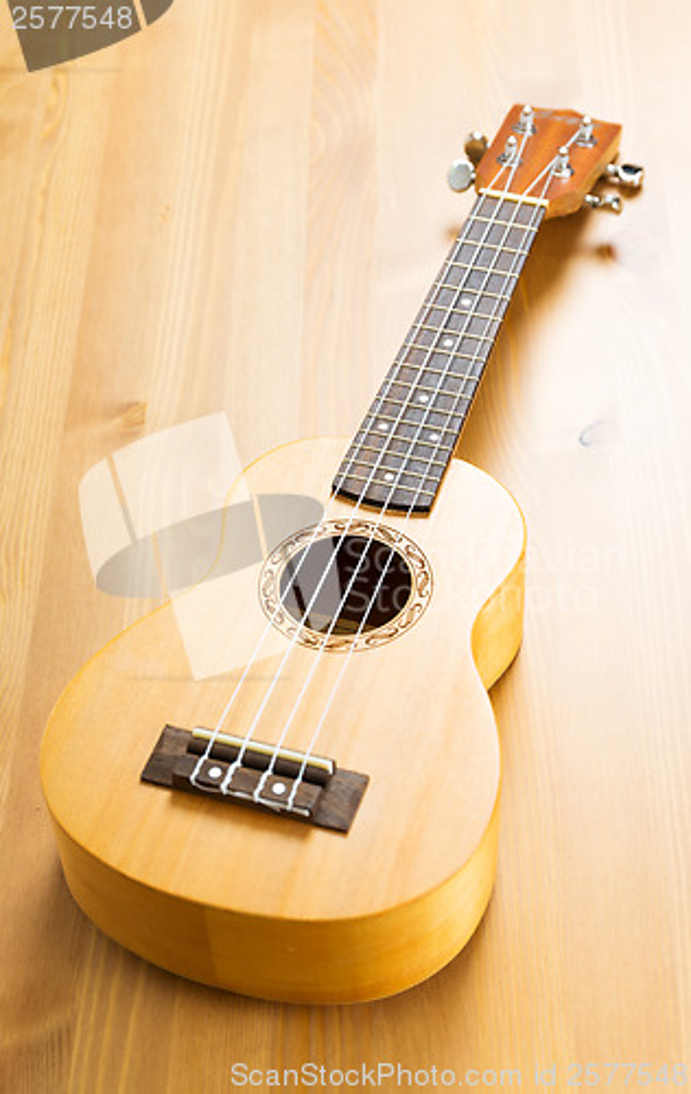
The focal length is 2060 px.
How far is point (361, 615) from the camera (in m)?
0.926
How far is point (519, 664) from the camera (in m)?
0.966
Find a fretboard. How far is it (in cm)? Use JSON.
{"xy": [440, 364], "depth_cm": 98.6}
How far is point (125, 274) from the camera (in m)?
1.150
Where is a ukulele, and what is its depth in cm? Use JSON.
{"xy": [331, 670], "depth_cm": 87.4}
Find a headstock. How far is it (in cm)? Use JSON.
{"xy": [547, 160], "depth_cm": 109.1}
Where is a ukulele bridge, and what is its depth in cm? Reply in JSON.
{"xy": [256, 775], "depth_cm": 84.1}
